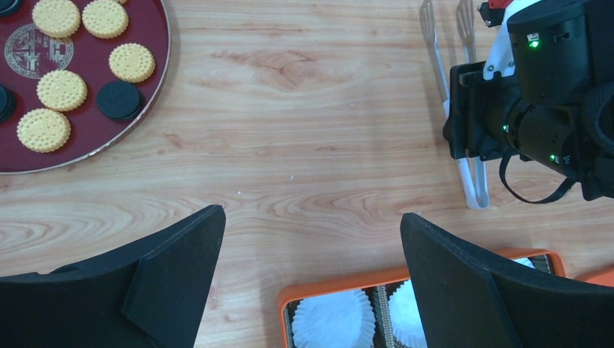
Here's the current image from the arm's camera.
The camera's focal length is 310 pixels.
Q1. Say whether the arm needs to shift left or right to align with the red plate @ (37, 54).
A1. I'm going with left.

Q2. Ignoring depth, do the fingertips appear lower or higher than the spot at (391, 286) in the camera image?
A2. The fingertips are higher in the camera image.

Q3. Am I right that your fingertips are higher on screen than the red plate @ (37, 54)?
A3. No.

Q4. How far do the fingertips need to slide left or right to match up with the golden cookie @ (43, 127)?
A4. Roughly 29.4 cm to the left.

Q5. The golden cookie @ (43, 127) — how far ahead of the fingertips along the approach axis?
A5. That'd be 17.0 cm.

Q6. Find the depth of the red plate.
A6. 35.8 cm.

